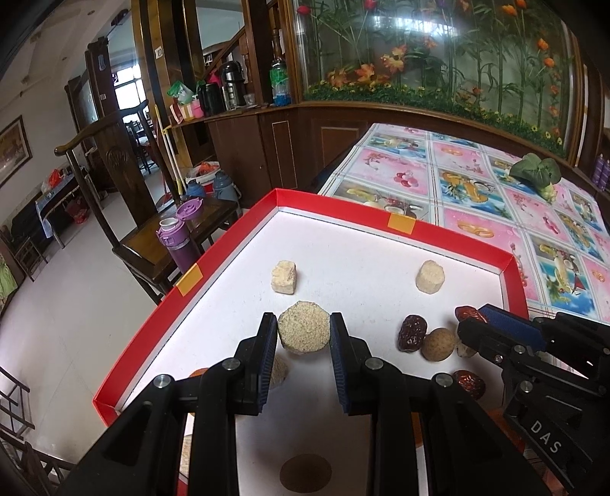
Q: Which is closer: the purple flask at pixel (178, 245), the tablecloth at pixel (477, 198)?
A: The tablecloth
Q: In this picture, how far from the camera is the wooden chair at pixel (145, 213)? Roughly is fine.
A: 83cm
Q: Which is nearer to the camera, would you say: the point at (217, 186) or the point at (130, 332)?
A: The point at (130, 332)
